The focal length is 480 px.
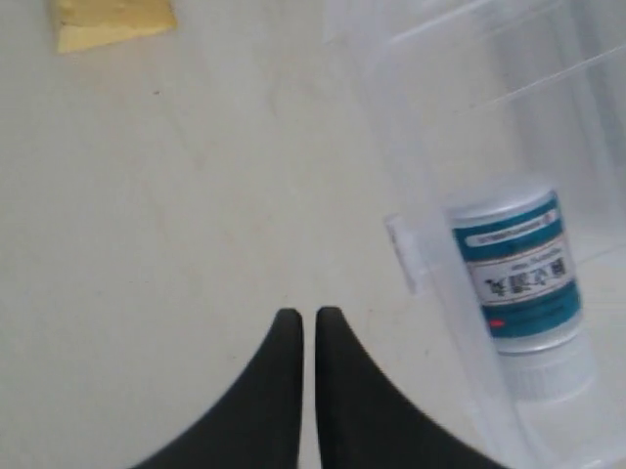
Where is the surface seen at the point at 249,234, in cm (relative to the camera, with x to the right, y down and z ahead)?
(-4.0, 1.4, 31.3)

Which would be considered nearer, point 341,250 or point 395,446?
point 395,446

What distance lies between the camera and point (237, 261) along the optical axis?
0.312 metres

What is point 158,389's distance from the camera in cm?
30.7

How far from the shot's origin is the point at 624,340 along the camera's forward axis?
1.180ft

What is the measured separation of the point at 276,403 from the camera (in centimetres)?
7.6

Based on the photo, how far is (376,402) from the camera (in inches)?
3.02

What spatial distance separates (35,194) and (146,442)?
168mm

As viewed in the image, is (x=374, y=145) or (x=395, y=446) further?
(x=374, y=145)

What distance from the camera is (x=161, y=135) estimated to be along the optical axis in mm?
303

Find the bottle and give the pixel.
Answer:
[518,275]

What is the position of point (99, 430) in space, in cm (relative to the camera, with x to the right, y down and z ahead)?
(-13.1, 13.4, 30.1)

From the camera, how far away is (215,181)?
0.308 metres

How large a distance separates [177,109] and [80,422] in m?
0.202

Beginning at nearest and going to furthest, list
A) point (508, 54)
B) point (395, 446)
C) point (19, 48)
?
point (395, 446) → point (19, 48) → point (508, 54)

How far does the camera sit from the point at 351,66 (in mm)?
319

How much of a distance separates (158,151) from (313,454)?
224 mm
